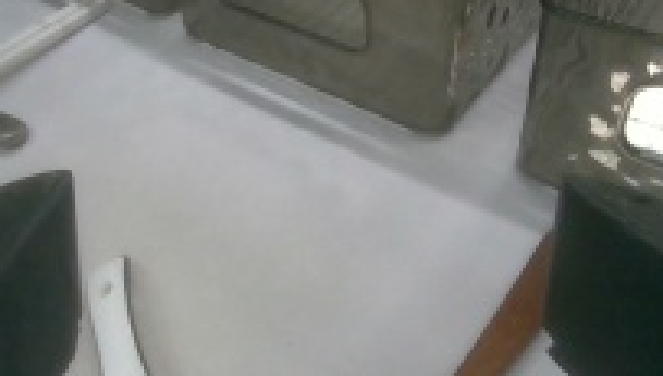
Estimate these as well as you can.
Prompt: Which lies at the greater depth: pixel (292, 44) or pixel (475, 364)?
Response: pixel (292, 44)

Prompt: What's the z-distance of pixel (249, 148) from the camera? Round it.
Response: 30 centimetres

Prompt: Less than 20 centimetres from the camera: is that where pixel (220, 171) is? Return a boolean.
Response: false

